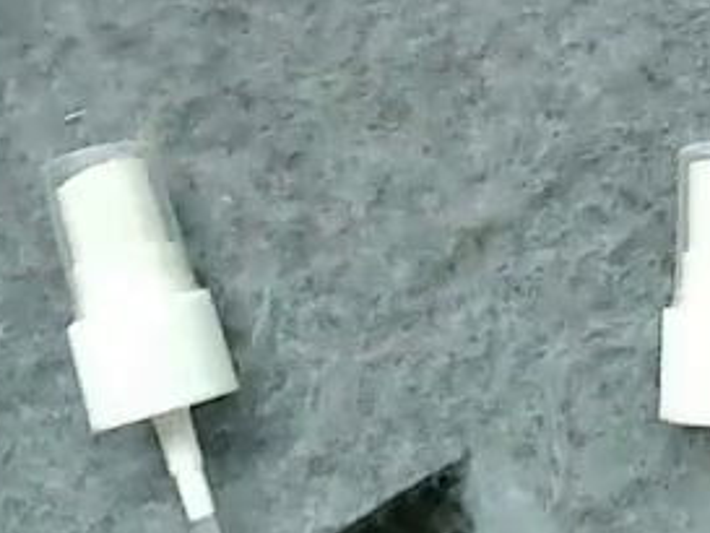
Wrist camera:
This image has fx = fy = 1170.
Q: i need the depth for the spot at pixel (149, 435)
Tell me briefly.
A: Roughly 214 mm from the viewpoint.
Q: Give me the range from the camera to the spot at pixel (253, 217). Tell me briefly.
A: It's roughly 209 mm from the lens.
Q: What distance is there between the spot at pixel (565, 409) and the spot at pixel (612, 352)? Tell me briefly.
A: Best guess: 13 mm.
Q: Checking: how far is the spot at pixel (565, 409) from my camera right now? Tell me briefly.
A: It's about 194 mm away.
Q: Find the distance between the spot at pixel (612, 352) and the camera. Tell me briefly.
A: The spot at pixel (612, 352) sits about 192 mm away.
